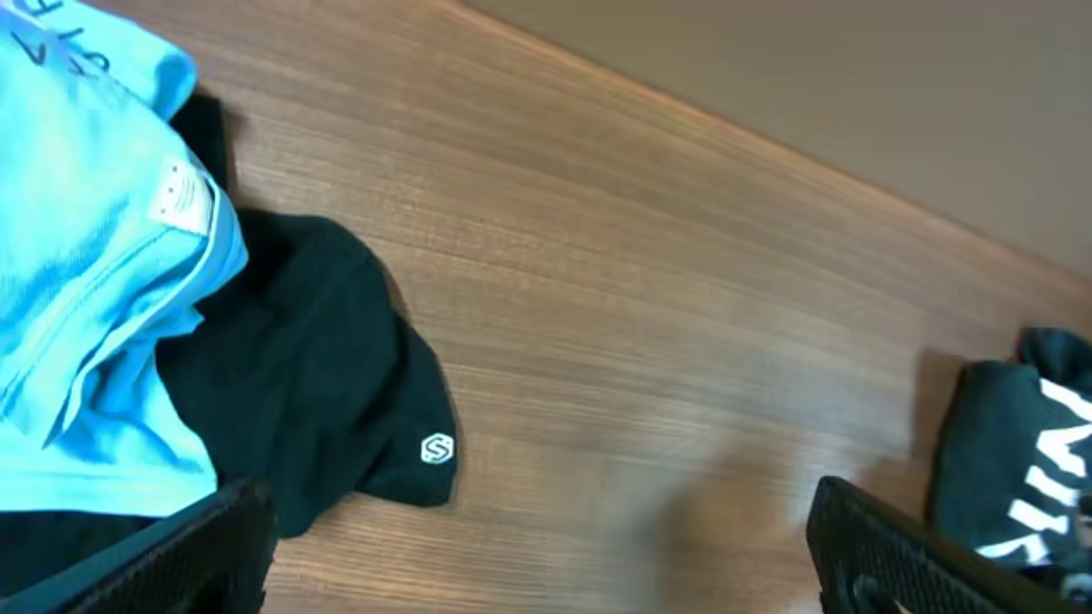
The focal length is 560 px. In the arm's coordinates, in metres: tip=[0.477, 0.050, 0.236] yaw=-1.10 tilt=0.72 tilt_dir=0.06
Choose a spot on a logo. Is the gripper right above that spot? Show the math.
Logo: at (437, 444)
Going straight down, the gripper lands at: (406, 442)
Gap right in the image: about 0.017 m
Gap up in the image: about -0.001 m
Image right, in the arm's axes = (cos(yaw), sin(yaw)) = (cos(-1.10), sin(-1.10)) = (0.454, -0.891)
Image up, in the arm's axes = (-sin(yaw), cos(yaw)) = (0.891, 0.454)
Move = gap right * image right + gap up * image up = 0.017 * (0.454, -0.891) + (-0.001) * (0.891, 0.454) = (0.007, -0.016) m
Target = tip + move = (0.477, 0.050) + (0.007, -0.016) = (0.484, 0.034) m
Distance to move = sqrt(0.007^2 + (-0.016)^2) = 0.017 m
Lined up (within 0.02 m)? 0.017 < 0.02, so yes
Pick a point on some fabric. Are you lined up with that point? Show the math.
Fabric: at (120, 227)
Going straight down, the gripper lands at: (406, 442)
Gap right in the image: about -0.125 m
Gap up in the image: about 0.087 m
Image right, in the arm's axes = (cos(yaw), sin(yaw)) = (cos(-1.10), sin(-1.10)) = (0.454, -0.891)
Image up, in the arm's axes = (-sin(yaw), cos(yaw)) = (0.891, 0.454)
Move = gap right * image right + gap up * image up = -0.125 * (0.454, -0.891) + 0.087 * (0.891, 0.454) = (0.021, 0.151) m
Target = tip + move = (0.477, 0.050) + (0.021, 0.151) = (0.498, 0.201) m
Distance to move = sqrt(0.021^2 + 0.151^2) = 0.152 m
Lined up (within 0.02 m)? 0.152 >= 0.02, so no
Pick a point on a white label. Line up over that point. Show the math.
White label: at (180, 210)
Going straight down, the gripper lands at: (406, 442)
Gap right in the image: about -0.105 m
Gap up in the image: about 0.097 m
Image right, in the arm's axes = (cos(yaw), sin(yaw)) = (cos(-1.10), sin(-1.10)) = (0.454, -0.891)
Image up, in the arm's axes = (-sin(yaw), cos(yaw)) = (0.891, 0.454)
Move = gap right * image right + gap up * image up = -0.105 * (0.454, -0.891) + 0.097 * (0.891, 0.454) = (0.039, 0.138) m
Target = tip + move = (0.477, 0.050) + (0.039, 0.138) = (0.516, 0.188) m
Distance to move = sqrt(0.039^2 + 0.138^2) = 0.143 m
Lined up to begin with (within 0.02 m)? 0.143 >= 0.02, so no
